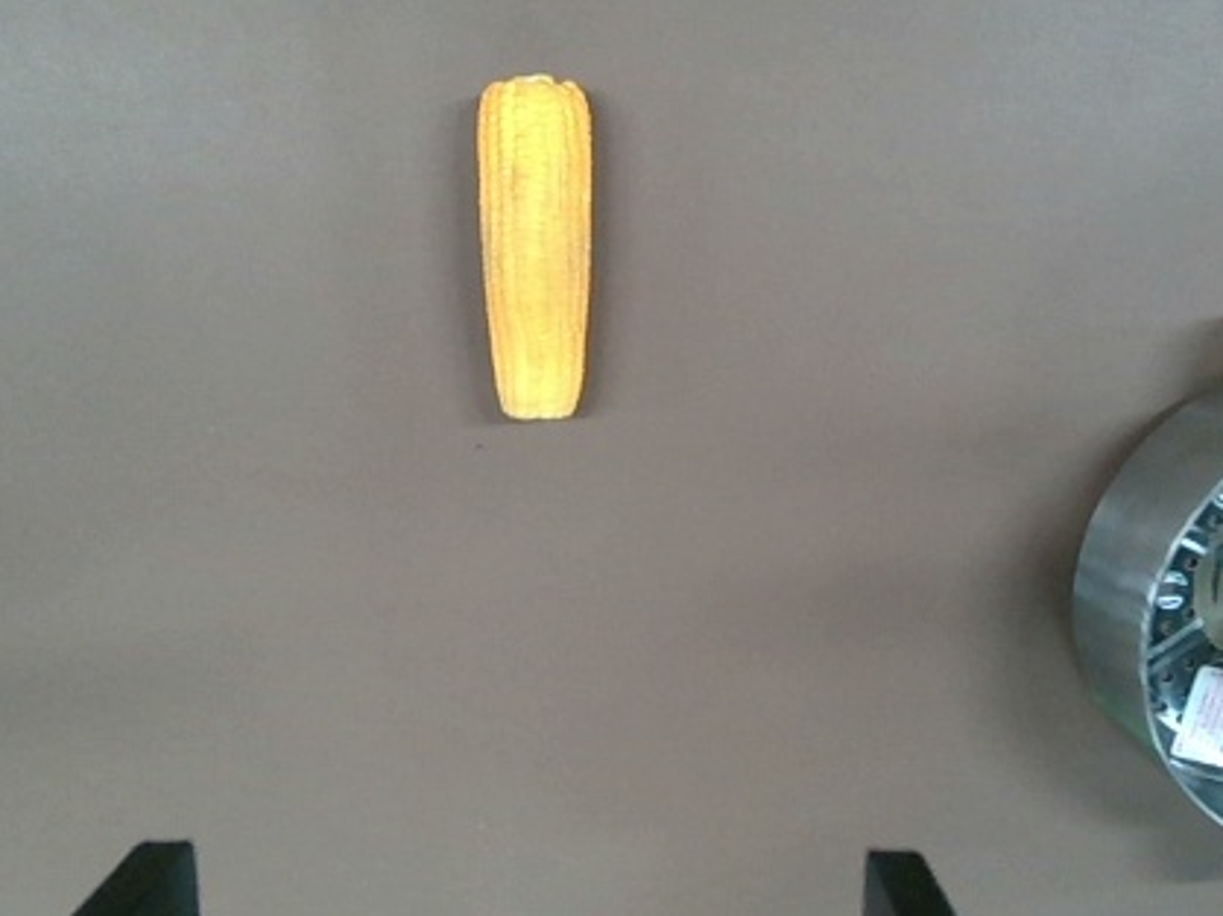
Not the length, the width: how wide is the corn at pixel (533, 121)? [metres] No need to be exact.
~0.05 metres

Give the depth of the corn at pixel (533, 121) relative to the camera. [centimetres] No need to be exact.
~49 centimetres

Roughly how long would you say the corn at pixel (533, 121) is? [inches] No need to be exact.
~6 inches

